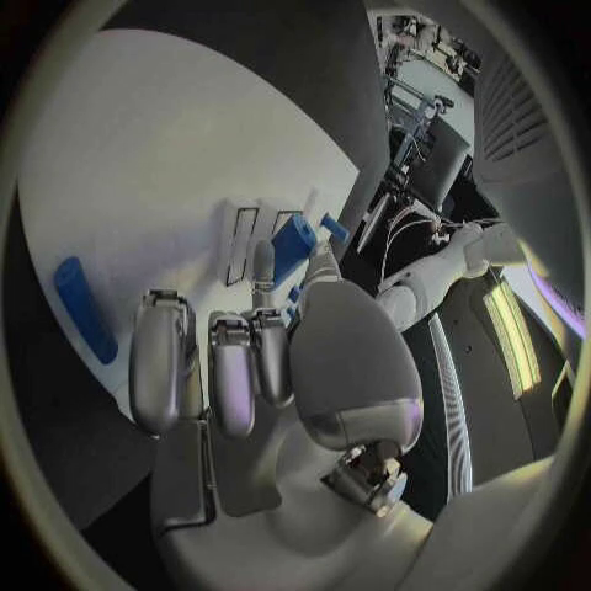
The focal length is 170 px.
Of the two, the spot at (415,136) and the spot at (266,198), the farther is the spot at (415,136).
Of the spot at (373,150) and the spot at (155,265), the lower depth value goes to the spot at (155,265).
From the viewpoint of this photo, the spot at (291,235) is 12.5 cm away.
